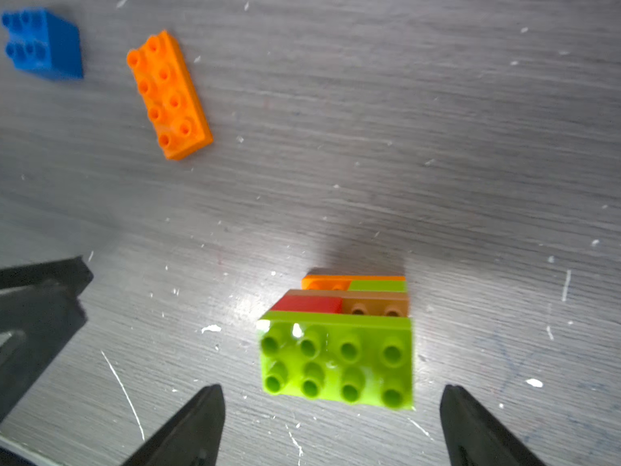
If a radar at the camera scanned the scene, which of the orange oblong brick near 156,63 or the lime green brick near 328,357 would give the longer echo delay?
The orange oblong brick
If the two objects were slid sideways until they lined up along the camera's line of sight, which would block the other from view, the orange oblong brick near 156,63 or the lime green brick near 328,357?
The lime green brick
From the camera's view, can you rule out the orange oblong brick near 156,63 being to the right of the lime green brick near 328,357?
Yes
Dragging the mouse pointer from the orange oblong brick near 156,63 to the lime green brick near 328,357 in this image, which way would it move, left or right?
Right
